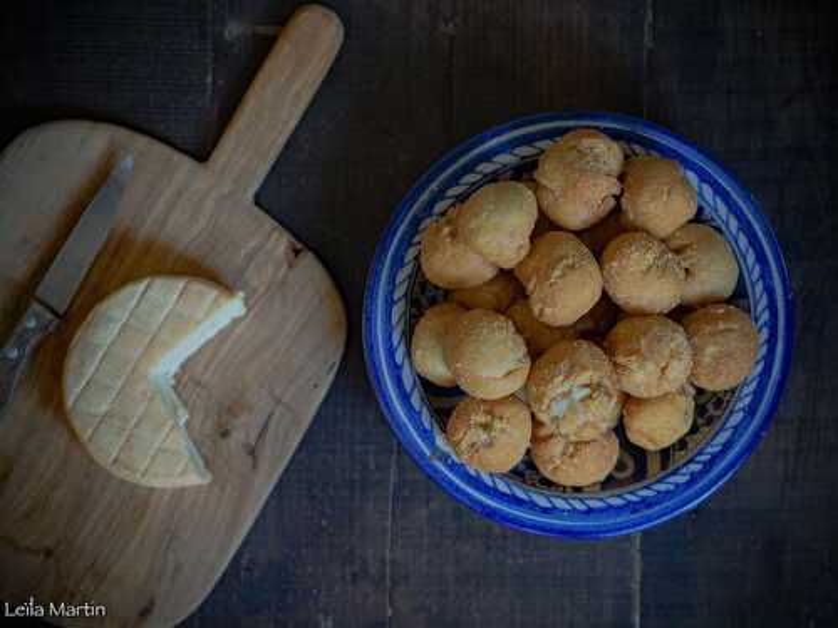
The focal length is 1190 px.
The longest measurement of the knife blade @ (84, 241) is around 9.7 centimeters.
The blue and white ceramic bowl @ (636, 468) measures 22.7 centimeters across.
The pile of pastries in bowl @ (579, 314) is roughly 18.0 centimeters across.
